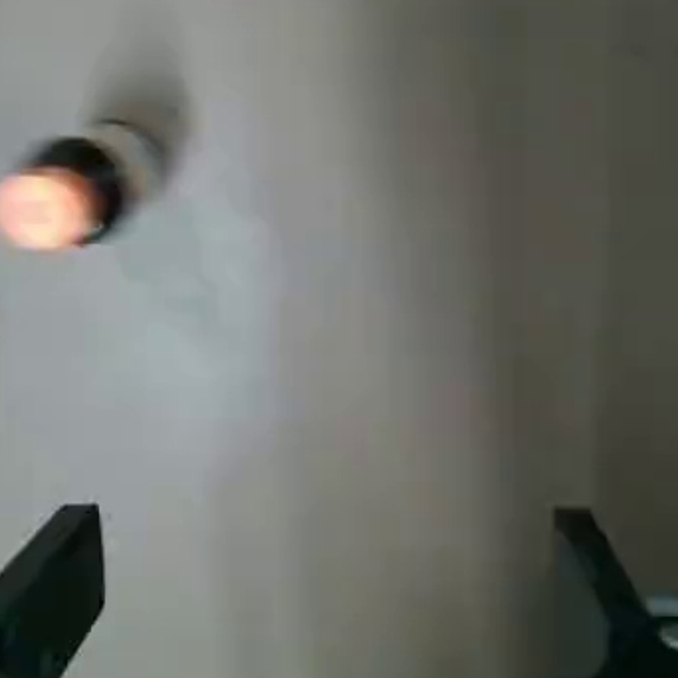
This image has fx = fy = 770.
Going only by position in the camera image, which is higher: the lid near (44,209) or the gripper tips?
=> the lid near (44,209)
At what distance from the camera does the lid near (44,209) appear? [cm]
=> 28.1 cm
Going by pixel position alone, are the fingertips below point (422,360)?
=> yes
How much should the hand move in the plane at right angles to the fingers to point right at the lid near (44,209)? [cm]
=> 11.4 cm left / 5.7 cm up
